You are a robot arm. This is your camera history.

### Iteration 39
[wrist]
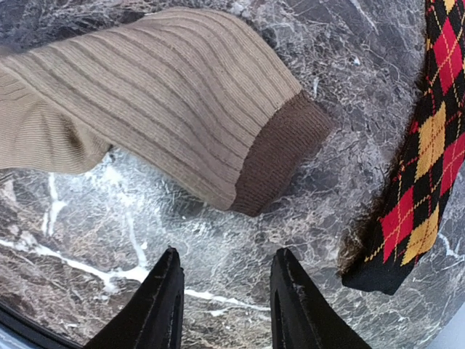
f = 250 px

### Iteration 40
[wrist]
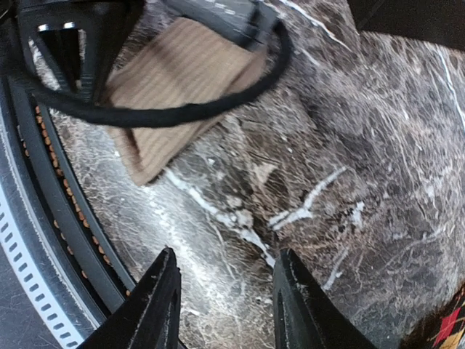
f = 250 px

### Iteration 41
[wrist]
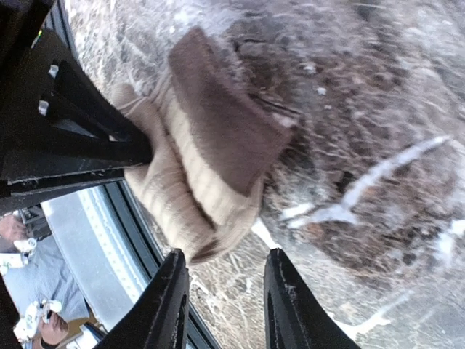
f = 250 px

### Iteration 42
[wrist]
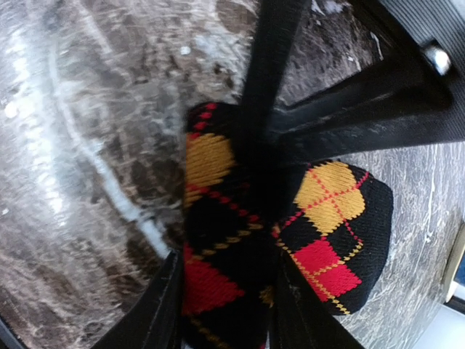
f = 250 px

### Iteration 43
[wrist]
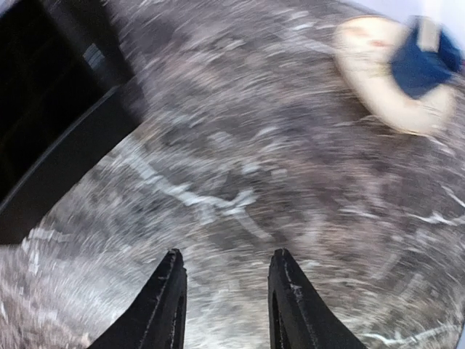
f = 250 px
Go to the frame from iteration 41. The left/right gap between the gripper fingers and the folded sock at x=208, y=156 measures 0.8 centimetres left.
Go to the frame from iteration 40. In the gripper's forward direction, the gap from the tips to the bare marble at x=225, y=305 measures 3.4 centimetres.
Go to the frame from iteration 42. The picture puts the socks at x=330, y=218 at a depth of 10.5 centimetres.
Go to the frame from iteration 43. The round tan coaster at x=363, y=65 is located 31.7 centimetres from the end effector's fingertips.
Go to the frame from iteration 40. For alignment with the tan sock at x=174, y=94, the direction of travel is left.
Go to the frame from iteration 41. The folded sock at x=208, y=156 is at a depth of 9.7 centimetres.
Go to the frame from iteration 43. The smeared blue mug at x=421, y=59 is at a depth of 20.4 centimetres.
